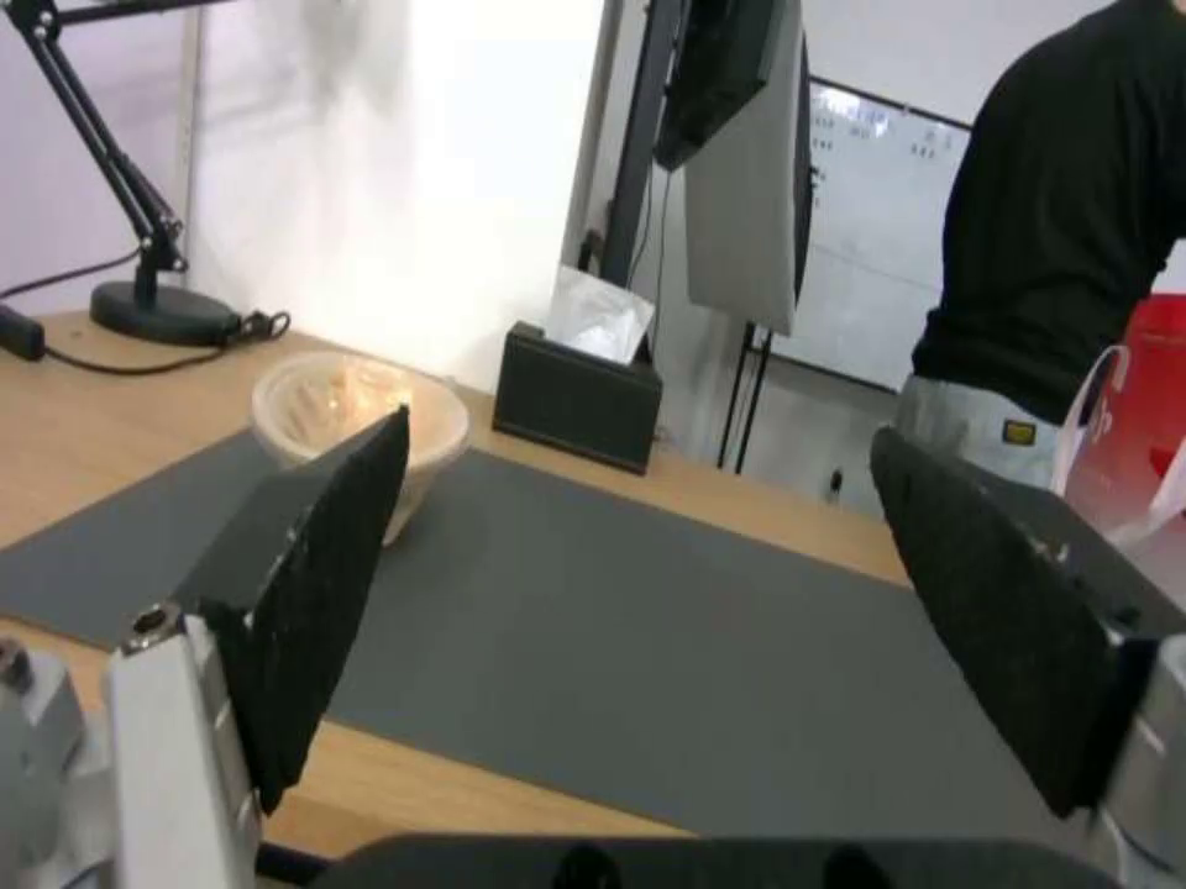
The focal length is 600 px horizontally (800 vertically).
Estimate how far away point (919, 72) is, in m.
2.537
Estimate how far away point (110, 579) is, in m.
0.320
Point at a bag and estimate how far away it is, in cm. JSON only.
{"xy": [1122, 467], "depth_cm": 48.4}
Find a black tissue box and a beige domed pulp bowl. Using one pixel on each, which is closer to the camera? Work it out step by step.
Black tissue box: at (566, 399), depth ≈ 71.7 cm
Beige domed pulp bowl: at (315, 399), depth ≈ 47.5 cm
Depths: 47.5 < 71.7
Closer: beige domed pulp bowl
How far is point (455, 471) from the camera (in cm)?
58.3
